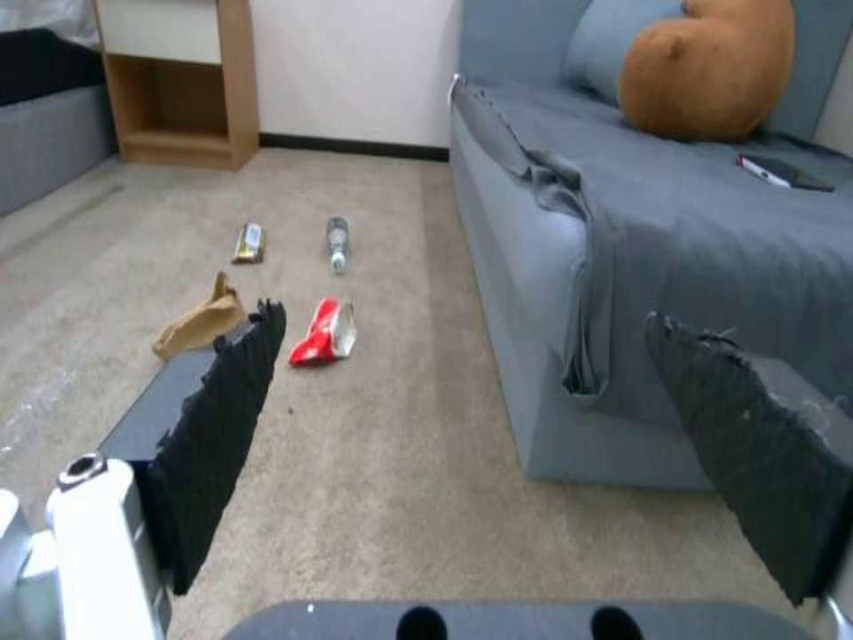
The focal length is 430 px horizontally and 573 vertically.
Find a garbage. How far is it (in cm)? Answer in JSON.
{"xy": [330, 339], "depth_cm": 77.3}
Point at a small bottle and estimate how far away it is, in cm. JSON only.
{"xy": [336, 229], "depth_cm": 110.0}
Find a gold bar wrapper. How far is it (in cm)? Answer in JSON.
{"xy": [250, 247], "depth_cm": 107.6}
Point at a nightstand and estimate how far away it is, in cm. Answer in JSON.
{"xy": [179, 56], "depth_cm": 143.3}
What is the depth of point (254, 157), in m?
1.739
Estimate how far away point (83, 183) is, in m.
1.356
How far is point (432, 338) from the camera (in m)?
0.881
